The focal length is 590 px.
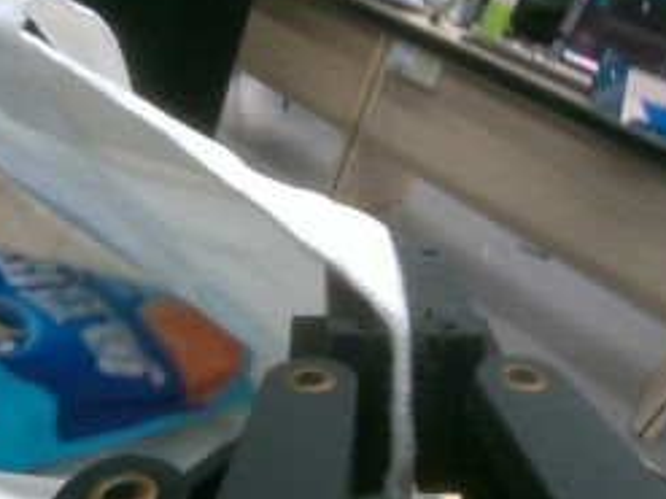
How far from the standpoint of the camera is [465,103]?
172.6 cm

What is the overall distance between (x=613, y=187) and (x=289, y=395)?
1670 mm

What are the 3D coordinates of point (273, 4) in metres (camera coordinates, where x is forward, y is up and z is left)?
(2.026, 0.856, 0.207)

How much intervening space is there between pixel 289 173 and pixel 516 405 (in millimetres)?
2240

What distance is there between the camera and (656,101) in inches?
59.52

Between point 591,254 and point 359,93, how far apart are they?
872mm

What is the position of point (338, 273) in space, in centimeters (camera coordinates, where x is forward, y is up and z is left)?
(9.0, -0.4, -0.1)

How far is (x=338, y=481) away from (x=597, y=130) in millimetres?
1620

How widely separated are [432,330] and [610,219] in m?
1.67

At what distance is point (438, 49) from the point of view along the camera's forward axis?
1717mm

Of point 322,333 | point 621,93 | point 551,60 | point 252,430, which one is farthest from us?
point 551,60

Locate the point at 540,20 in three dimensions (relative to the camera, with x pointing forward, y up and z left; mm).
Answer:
(2075, 815, -737)

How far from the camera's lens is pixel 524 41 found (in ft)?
6.58

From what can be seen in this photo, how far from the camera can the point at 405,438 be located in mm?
81

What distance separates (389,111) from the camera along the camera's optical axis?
6.171 ft

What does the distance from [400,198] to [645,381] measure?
1.07m

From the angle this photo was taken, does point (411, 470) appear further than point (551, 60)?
No

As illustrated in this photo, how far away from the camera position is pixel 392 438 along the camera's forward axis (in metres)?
0.08

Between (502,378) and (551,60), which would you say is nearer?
(502,378)

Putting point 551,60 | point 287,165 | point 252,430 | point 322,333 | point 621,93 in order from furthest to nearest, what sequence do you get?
point 287,165 > point 551,60 > point 621,93 > point 322,333 > point 252,430

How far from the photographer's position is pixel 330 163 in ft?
8.12

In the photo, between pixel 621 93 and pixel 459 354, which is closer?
pixel 459 354

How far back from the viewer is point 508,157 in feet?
5.55
